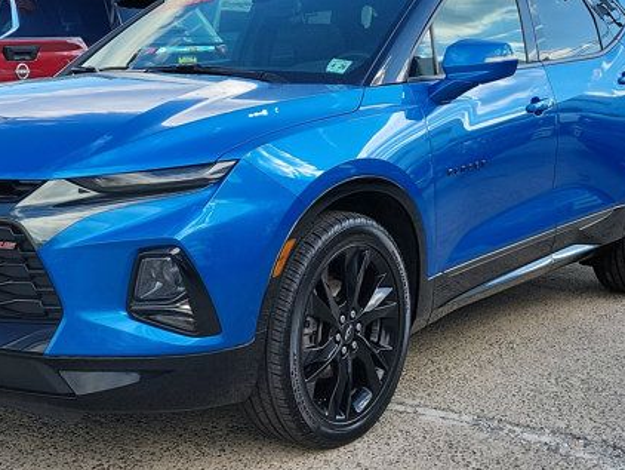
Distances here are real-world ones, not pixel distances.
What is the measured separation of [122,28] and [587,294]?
9.91 feet

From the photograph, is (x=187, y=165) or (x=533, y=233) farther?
(x=533, y=233)

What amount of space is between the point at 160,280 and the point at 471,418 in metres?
1.53

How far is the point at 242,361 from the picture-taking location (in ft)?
10.6

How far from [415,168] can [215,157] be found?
3.17ft

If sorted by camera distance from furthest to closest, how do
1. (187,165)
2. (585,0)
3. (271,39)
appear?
(585,0)
(271,39)
(187,165)

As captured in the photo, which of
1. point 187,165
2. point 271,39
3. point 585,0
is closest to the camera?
point 187,165

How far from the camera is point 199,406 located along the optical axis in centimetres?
322

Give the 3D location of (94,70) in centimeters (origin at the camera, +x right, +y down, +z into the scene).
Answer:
(-98, -74, 458)

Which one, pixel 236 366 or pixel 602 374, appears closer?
pixel 236 366

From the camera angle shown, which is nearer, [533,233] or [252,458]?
[252,458]

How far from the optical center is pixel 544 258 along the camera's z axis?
16.3 feet

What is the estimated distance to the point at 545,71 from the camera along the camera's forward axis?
4826 millimetres

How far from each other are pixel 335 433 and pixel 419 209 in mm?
900

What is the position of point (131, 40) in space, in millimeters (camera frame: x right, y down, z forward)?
(-862, -923, 4834)

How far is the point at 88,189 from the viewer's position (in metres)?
3.05

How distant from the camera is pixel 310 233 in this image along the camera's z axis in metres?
3.43

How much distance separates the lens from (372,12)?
422cm

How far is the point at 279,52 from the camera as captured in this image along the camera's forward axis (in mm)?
4246

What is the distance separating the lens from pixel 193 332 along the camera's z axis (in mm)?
3134

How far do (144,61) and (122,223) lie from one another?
1.67m

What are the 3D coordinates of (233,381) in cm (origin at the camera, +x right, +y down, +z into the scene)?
(-25, 46, 324)

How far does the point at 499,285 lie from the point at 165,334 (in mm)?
2002
